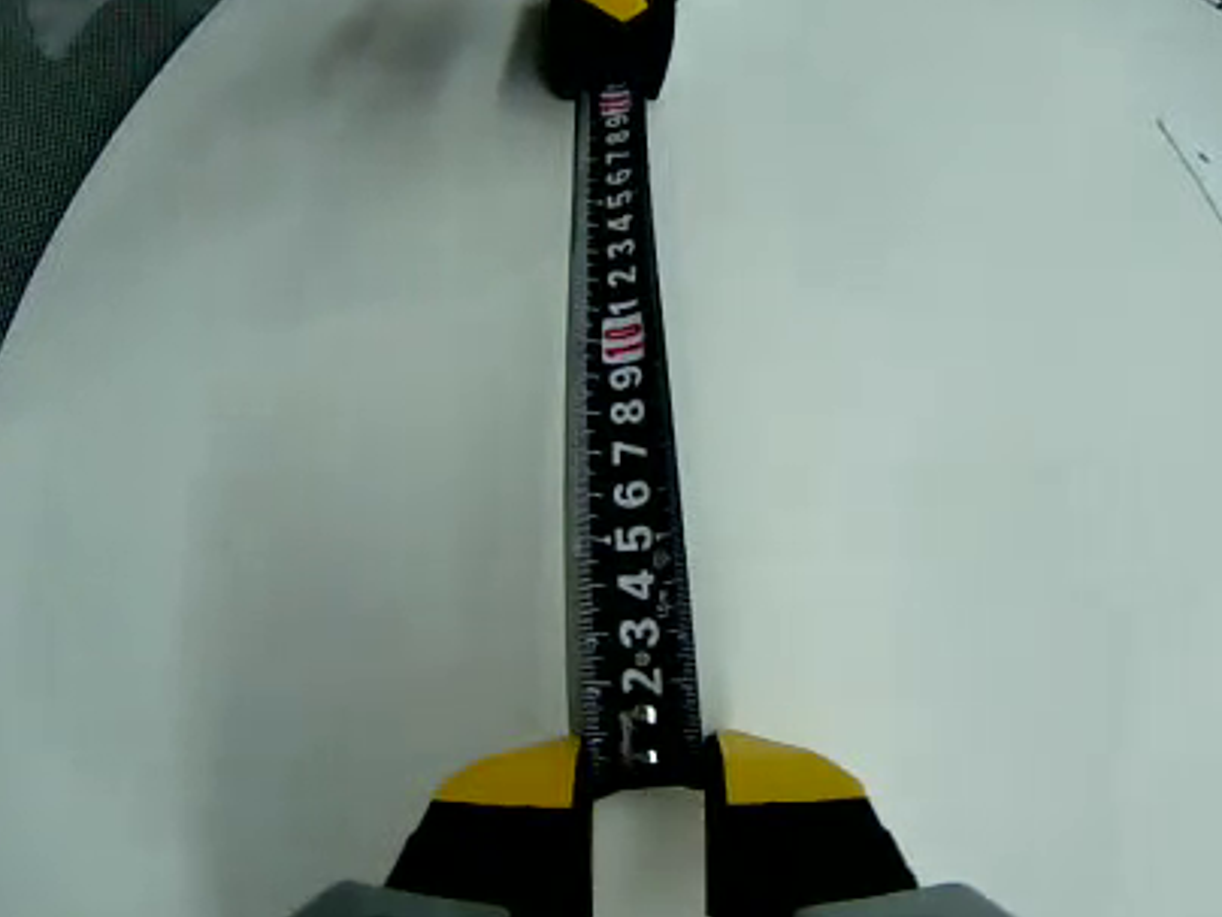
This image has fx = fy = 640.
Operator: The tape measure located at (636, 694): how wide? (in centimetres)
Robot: Around 2.3 centimetres.
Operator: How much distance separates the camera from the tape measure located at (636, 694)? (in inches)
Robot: Around 4.5 inches.
